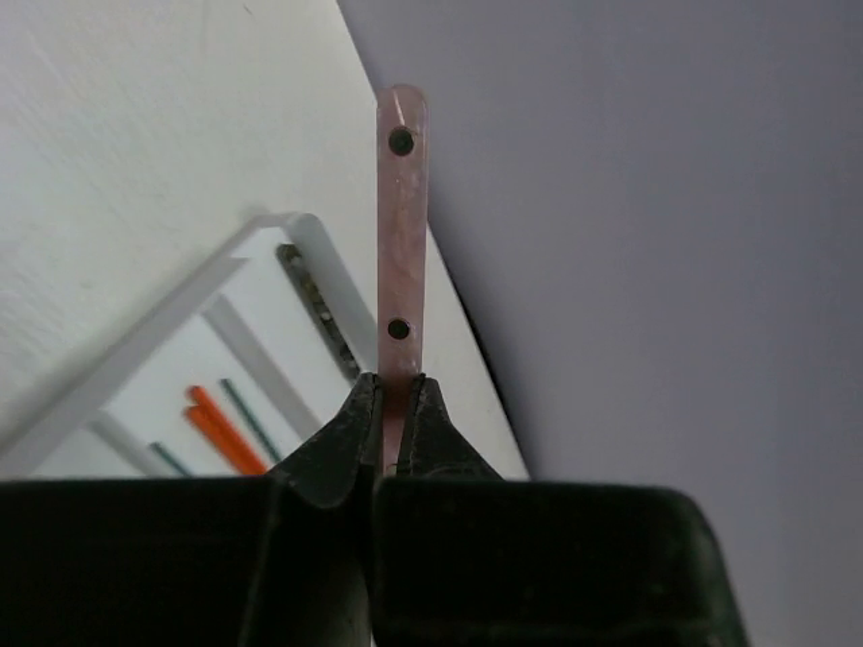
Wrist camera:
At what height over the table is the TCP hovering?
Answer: 18.5 centimetres.
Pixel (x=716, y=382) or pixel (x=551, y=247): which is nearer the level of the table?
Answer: Pixel (x=551, y=247).
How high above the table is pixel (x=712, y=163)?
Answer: 23.0 centimetres.
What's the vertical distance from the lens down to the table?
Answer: 27.2 centimetres.
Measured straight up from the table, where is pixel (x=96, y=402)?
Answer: 3.0 centimetres.
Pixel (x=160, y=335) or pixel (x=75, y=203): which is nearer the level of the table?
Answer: Pixel (x=75, y=203).
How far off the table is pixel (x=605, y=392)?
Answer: 12.4 centimetres.
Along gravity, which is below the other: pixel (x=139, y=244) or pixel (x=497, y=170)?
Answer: Pixel (x=139, y=244).
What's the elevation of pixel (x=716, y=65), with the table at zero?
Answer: 23.4 centimetres.
